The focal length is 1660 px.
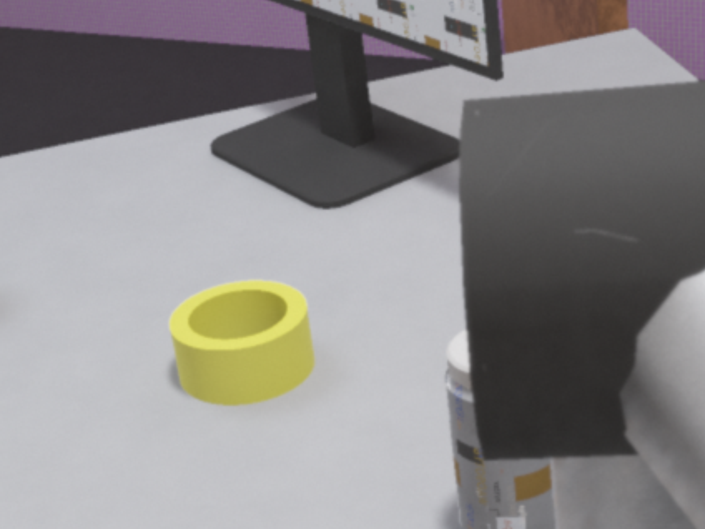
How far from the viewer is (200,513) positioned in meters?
1.097

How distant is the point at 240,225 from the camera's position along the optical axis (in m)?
1.484

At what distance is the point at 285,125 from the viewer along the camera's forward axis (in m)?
1.652

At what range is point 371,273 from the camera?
1372 millimetres

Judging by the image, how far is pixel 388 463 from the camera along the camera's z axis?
44.24 inches

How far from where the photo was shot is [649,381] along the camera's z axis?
409 mm

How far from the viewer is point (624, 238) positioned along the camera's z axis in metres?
0.410

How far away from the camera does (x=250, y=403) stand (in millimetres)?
1212

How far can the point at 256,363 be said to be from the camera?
47.17 inches
